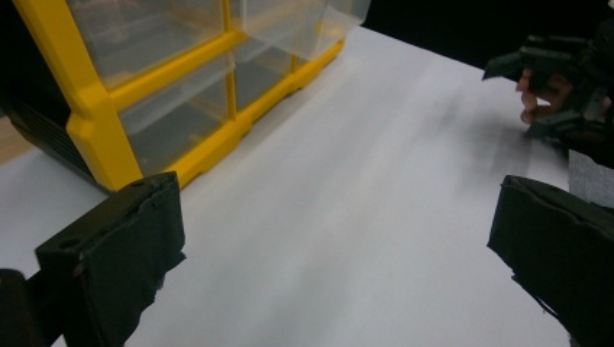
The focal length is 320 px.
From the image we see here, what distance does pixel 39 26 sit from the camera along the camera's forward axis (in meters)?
0.146

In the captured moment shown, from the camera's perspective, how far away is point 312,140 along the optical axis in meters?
0.368

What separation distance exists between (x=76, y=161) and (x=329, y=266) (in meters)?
0.225

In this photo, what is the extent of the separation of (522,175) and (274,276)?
31.6cm

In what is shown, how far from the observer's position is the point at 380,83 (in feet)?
1.540

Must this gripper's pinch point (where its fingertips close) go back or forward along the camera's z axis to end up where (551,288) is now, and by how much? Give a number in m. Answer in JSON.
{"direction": "back", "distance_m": 0.042}

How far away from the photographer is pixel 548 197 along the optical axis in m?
0.073

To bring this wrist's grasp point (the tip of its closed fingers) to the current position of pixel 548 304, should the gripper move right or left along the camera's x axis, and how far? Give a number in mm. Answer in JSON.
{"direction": "right", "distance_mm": 46}

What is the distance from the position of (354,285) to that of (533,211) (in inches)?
7.99

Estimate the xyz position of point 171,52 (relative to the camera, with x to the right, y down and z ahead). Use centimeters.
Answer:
(-9.7, -8.7, 22.4)

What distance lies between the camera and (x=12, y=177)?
0.934ft

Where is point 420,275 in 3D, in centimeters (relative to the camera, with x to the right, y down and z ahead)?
(9.9, 8.8, 27.2)

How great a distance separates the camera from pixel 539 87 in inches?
14.42

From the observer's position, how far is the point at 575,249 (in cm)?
6.6

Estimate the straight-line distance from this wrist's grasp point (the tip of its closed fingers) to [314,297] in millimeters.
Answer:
162

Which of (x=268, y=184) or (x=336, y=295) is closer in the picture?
(x=336, y=295)

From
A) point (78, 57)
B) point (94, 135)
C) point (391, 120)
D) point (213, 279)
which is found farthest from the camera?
point (391, 120)

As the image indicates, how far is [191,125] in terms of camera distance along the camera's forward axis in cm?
28.5

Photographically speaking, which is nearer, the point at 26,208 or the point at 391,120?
the point at 26,208

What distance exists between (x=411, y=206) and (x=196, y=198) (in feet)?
0.701

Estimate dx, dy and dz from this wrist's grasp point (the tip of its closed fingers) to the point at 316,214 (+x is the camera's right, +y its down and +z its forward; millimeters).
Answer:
(-1, 32, 187)

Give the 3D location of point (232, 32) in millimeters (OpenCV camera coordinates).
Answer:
(-64, -121, 268)

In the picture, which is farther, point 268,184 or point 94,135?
point 268,184

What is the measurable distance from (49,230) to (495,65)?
0.458 metres

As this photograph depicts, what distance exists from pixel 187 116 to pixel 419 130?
0.925ft

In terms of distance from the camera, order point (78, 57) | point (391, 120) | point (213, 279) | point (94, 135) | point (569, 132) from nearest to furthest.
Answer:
point (78, 57) → point (94, 135) → point (213, 279) → point (569, 132) → point (391, 120)

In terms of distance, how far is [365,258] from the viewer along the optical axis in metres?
0.277
